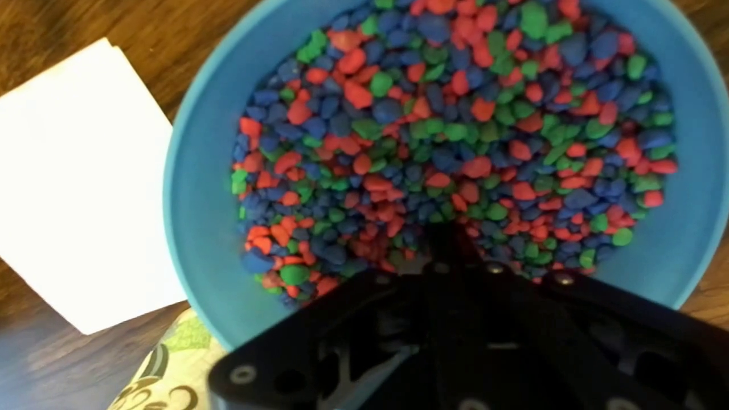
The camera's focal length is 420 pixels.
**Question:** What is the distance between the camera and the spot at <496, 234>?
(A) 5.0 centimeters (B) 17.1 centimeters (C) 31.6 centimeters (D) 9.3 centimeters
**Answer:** (B)

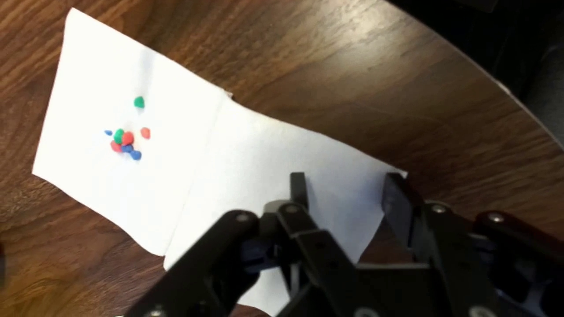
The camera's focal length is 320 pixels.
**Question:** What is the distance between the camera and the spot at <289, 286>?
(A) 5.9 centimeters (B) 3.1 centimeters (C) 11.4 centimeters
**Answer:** (C)

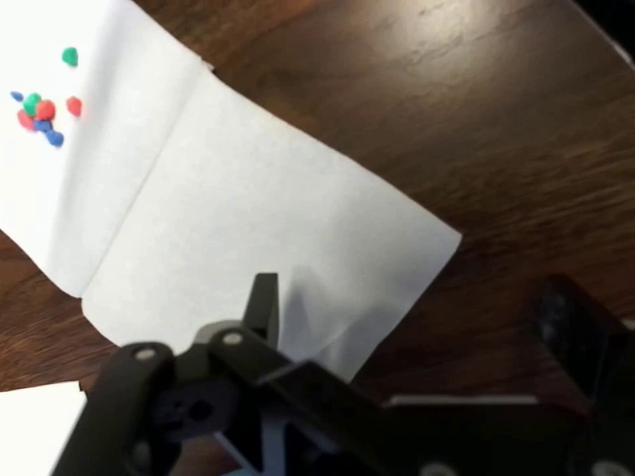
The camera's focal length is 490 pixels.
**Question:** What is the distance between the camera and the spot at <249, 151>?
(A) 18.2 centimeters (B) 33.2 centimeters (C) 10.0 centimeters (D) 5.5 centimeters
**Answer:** (A)

